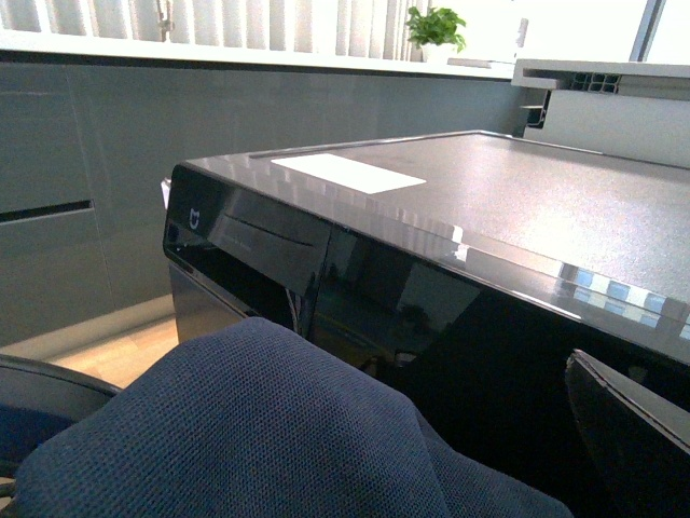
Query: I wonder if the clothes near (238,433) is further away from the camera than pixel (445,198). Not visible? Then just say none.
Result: no
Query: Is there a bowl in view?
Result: no
